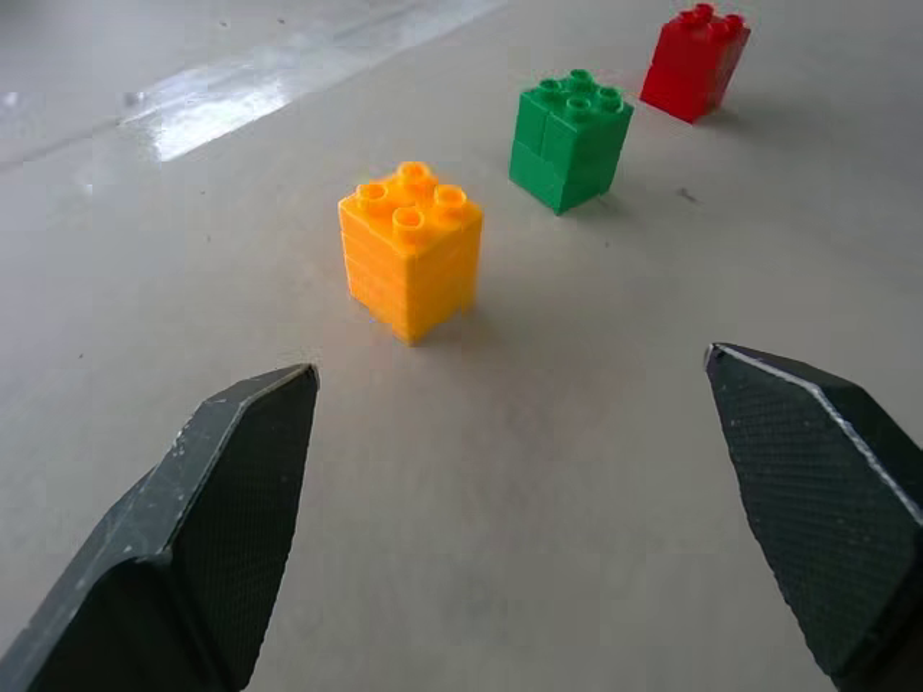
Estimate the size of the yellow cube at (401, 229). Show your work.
Actual size ~ 4.9 cm
Endpoints: (372, 182), (455, 314)
Apparent size = sqrt((455 - 372)**2 + (314 - 182)**2) = 156 px
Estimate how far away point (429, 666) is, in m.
0.123
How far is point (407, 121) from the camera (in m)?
0.264
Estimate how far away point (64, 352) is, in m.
0.172
